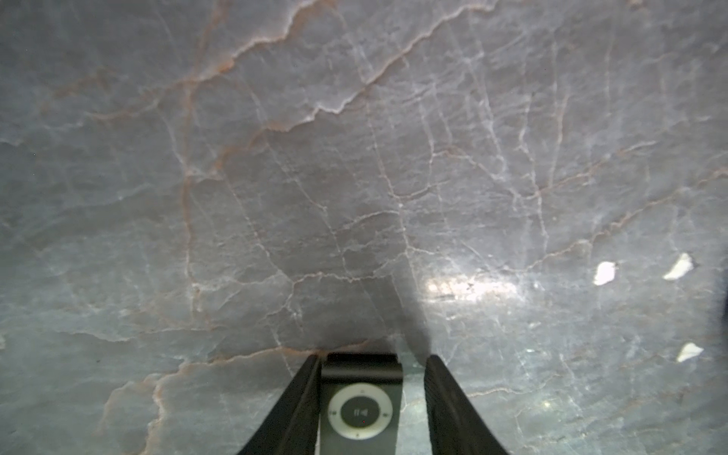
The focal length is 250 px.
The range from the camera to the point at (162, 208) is 7.1 centimetres.
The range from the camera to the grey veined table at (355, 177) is 7.1 centimetres.
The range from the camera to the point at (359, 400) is 7.9 centimetres.
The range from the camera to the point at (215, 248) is 7.5 centimetres.
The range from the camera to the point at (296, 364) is 8.6 centimetres.
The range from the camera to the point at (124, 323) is 8.0 centimetres.
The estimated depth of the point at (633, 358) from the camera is 9.5 centimetres.
